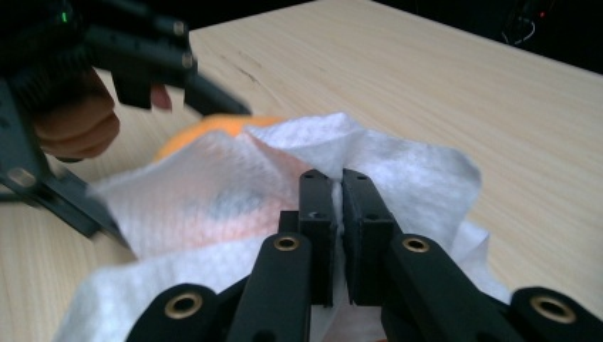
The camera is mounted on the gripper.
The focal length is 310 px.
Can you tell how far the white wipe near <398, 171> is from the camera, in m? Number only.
0.118
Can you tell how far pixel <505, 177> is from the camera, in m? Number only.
0.247
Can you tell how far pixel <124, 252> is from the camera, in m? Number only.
0.202
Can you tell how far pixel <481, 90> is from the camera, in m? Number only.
0.346
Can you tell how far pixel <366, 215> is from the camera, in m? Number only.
0.074
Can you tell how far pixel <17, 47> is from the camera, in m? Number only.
0.124
